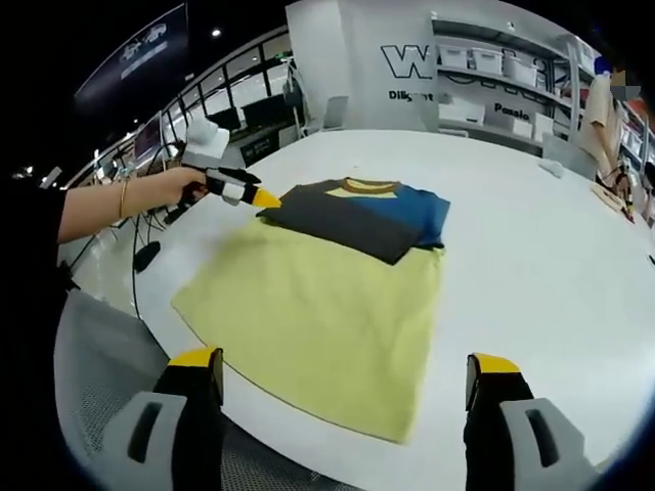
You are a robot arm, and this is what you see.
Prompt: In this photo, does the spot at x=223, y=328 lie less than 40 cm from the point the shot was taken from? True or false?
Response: True.

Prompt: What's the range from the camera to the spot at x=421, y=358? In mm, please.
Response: 177 mm.

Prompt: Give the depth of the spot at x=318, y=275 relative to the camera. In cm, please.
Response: 27.5 cm.

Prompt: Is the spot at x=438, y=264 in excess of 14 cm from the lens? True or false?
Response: True.

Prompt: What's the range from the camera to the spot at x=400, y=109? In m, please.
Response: 2.059 m.

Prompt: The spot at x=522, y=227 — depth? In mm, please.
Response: 288 mm.

